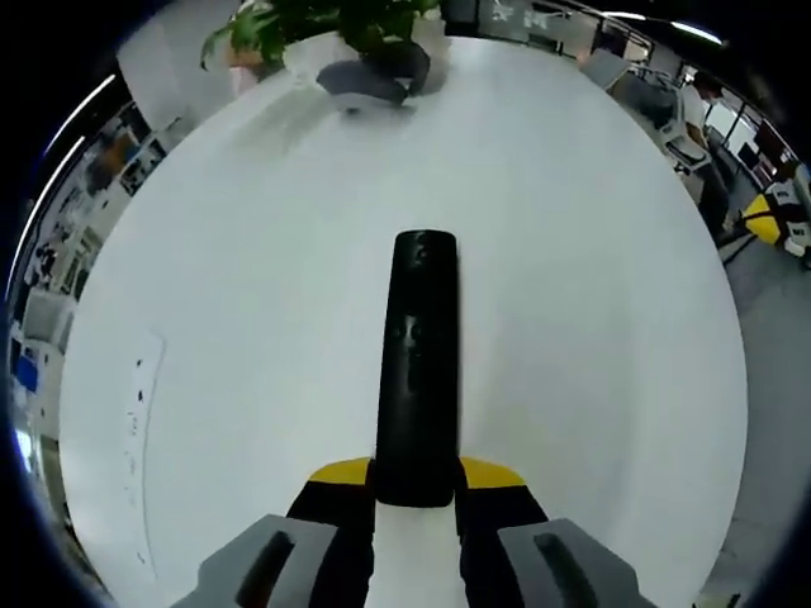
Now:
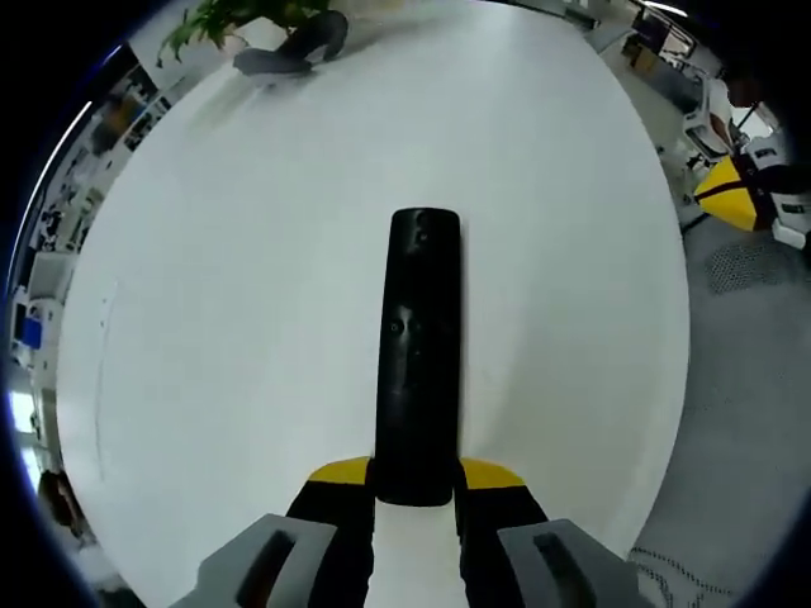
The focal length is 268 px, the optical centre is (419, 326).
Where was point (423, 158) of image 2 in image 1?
[599, 227]
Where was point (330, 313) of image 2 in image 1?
[598, 369]
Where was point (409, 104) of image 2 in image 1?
[552, 165]
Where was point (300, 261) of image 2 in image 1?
[555, 323]
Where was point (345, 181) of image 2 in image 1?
[554, 242]
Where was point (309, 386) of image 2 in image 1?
[595, 437]
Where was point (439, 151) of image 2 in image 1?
[604, 220]
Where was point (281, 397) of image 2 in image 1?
[572, 457]
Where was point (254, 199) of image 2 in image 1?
hidden
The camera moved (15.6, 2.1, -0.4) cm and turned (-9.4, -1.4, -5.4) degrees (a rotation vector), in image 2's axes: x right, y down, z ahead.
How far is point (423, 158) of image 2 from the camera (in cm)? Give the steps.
Match in image 1: (599, 227)
Lens distortion: too large to triangulate
Depth by eye ≈ 15.7 cm
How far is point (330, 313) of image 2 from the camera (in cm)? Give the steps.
Match in image 1: (598, 369)
Lens distortion: too large to triangulate
Depth by eye ≈ 13.7 cm
